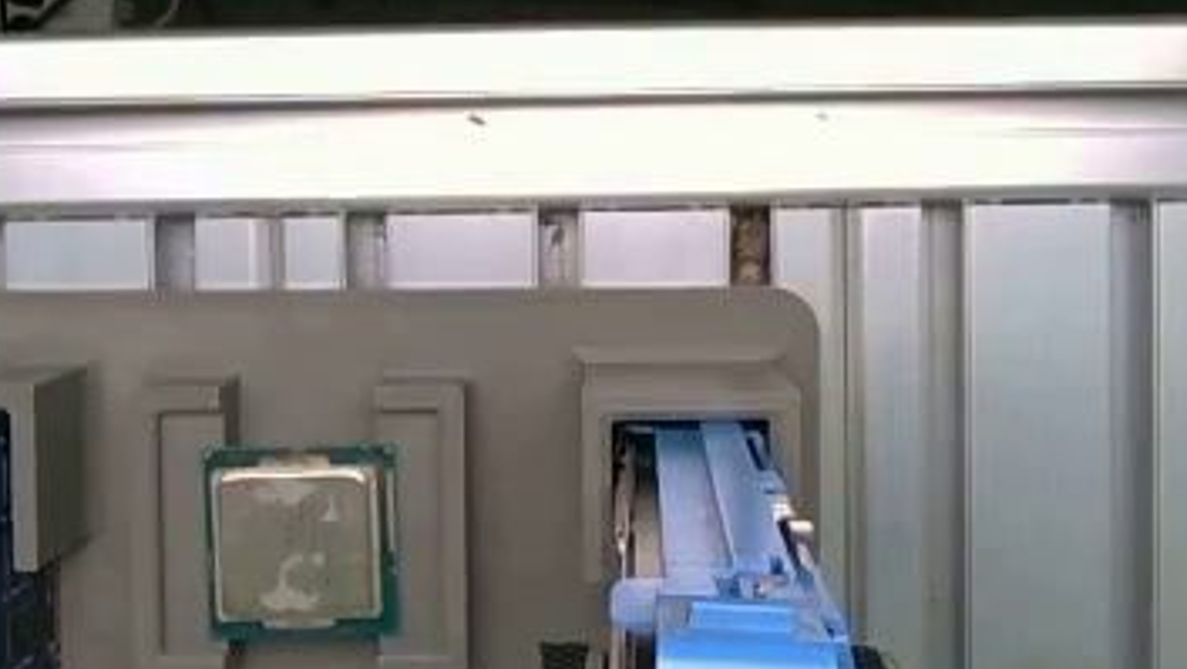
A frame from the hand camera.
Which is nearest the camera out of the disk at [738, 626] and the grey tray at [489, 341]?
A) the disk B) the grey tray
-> A
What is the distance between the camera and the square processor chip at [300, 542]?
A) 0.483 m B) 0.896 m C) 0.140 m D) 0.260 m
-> D
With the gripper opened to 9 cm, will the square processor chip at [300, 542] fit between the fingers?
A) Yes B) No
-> A
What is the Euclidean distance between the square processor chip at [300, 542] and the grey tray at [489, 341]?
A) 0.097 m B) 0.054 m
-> B
